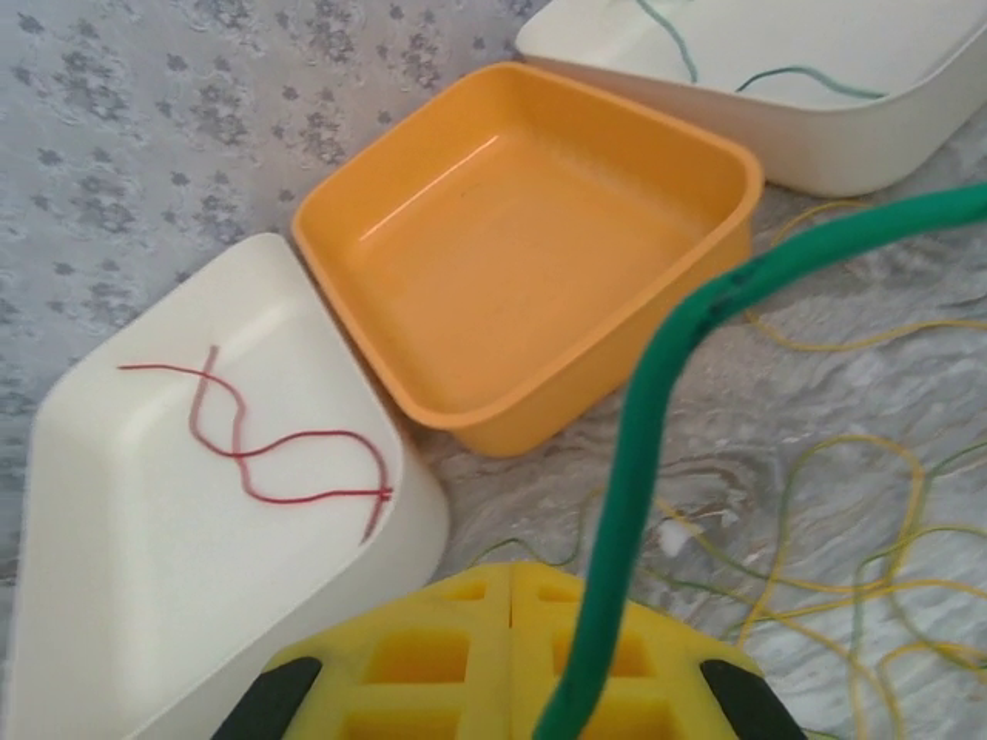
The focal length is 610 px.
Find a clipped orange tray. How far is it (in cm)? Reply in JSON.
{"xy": [501, 250], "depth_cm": 49.0}
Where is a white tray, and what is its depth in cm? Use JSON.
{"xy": [824, 142], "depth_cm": 34.8}
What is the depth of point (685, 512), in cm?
31.1
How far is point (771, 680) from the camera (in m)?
0.25
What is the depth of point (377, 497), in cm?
39.5
